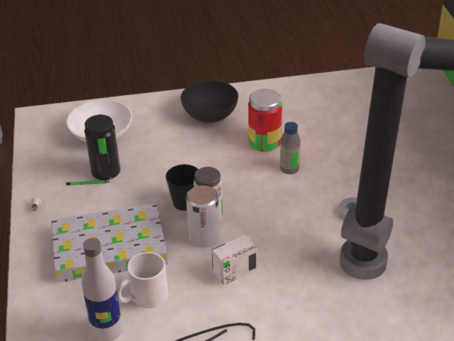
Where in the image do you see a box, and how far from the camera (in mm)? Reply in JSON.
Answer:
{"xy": [234, 259], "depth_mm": 1653}

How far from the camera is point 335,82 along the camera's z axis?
2219mm

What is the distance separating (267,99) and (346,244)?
0.41 m

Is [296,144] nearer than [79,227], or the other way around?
[79,227]

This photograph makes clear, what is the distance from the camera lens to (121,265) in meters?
1.70

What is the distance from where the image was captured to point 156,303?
163.9 cm

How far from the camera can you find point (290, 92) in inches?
86.17

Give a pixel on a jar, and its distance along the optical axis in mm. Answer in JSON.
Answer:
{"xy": [264, 120], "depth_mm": 1937}

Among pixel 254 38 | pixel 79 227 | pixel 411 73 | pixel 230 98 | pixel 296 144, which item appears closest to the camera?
pixel 411 73

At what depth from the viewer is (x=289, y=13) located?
3.88 m

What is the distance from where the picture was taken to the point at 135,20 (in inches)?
151.91

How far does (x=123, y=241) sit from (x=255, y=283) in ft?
0.94

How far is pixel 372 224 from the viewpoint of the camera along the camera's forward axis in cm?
161.5

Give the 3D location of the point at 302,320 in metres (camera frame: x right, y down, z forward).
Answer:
(0.145, 0.288, 1.610)

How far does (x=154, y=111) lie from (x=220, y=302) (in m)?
0.66

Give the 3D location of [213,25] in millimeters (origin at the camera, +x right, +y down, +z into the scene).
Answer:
(-60, -655, 3809)

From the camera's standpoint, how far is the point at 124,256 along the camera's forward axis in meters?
1.70

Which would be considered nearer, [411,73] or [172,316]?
[411,73]

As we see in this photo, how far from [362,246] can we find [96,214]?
56.7 cm
